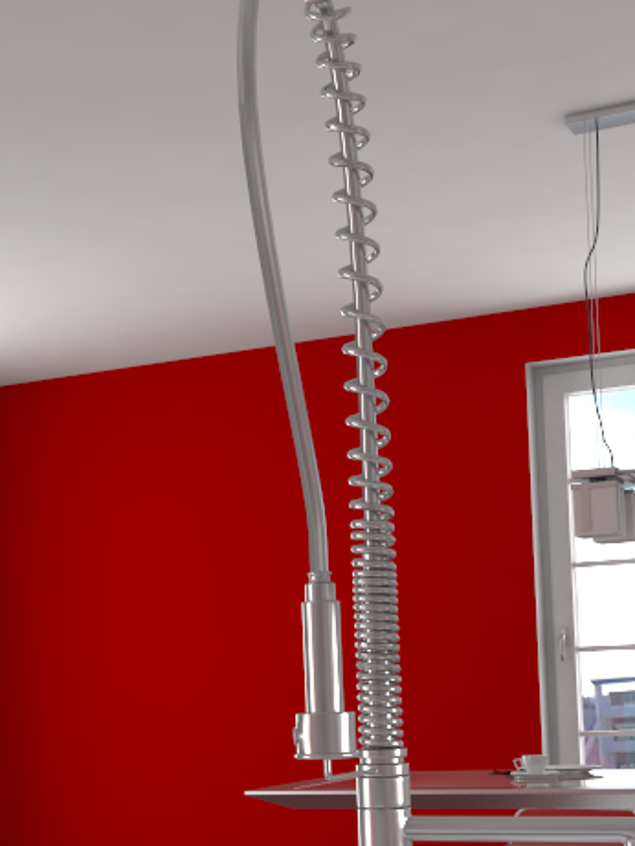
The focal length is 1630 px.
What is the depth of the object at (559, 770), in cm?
422.1
